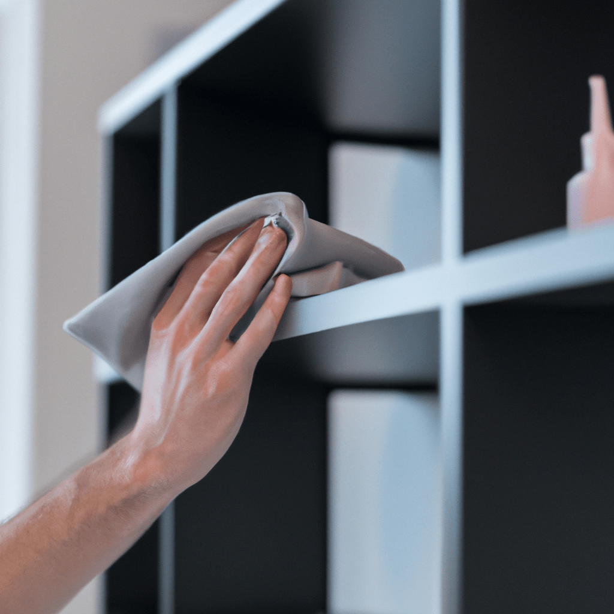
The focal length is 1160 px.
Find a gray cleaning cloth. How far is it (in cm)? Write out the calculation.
Pixel: (152, 280)
Edge pixels: (69, 332), (354, 236)
Size in pixels = √((354 − 69)² + (332 − 236)²) = 301 px
Actual size ≈ 20.0 cm
Distance = focal length × actual size / size in pixels = 1160 × 20.0 / 301 = 77.1 cm
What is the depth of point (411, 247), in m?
1.123
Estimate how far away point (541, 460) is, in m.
0.642
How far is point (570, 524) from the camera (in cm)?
65.0
